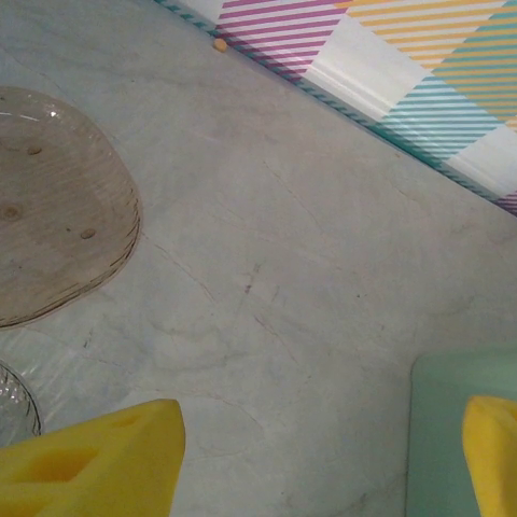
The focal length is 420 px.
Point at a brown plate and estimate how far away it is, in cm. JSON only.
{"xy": [60, 205], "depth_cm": 28.2}
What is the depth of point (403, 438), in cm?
35.8
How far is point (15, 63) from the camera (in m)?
0.291
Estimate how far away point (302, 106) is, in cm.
39.0
